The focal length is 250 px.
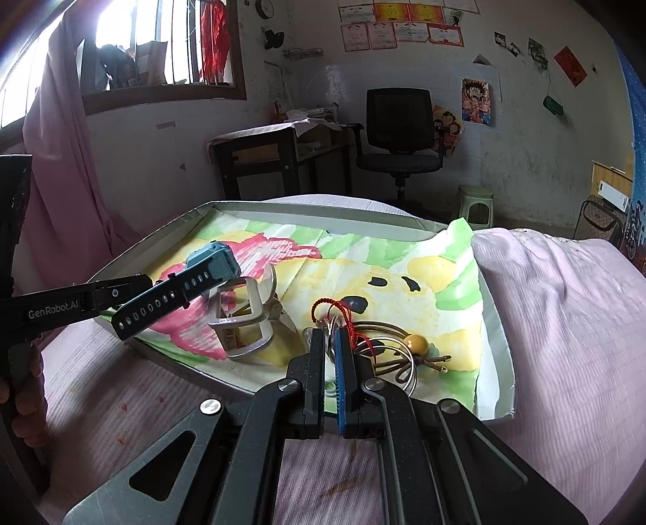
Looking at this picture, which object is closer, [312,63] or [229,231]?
[229,231]

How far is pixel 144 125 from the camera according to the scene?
0.56 meters

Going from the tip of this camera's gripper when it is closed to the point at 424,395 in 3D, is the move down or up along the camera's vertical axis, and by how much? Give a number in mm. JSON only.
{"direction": "down", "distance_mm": 35}

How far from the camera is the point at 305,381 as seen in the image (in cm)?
8.4

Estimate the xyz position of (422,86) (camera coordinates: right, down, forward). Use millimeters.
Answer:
(735, -1402, 1370)

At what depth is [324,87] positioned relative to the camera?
153.2 cm

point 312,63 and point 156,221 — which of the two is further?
point 312,63

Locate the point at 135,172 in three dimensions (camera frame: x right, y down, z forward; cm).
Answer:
(-61.7, -32.6, 58.3)

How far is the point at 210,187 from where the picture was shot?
945 mm

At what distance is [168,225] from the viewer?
278 millimetres

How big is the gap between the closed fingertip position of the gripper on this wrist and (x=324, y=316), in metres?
0.06

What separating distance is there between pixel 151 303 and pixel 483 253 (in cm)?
39.4

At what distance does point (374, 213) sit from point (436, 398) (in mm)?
239

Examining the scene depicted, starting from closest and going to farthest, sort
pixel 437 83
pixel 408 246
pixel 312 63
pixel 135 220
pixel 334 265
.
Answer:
pixel 334 265
pixel 408 246
pixel 135 220
pixel 437 83
pixel 312 63

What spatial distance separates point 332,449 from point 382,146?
5.823 ft

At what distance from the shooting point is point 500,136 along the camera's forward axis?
1377 mm

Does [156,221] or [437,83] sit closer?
[156,221]

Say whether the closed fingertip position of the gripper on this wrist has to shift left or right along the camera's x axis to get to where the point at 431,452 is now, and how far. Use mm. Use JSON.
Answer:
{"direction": "right", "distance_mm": 32}

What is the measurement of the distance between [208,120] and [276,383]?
1161mm

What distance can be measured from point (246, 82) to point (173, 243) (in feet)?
4.21

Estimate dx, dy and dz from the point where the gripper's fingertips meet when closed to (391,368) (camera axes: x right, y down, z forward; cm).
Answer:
(3.7, 1.8, 0.2)

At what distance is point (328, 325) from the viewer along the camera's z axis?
17.7cm

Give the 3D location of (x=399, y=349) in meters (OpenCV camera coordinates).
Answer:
(0.044, 0.045, 0.138)

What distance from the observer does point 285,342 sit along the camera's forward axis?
0.520 ft

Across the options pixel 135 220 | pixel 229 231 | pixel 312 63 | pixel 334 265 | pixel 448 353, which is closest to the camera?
pixel 448 353

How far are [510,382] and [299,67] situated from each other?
2212mm

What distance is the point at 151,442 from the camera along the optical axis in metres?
0.09
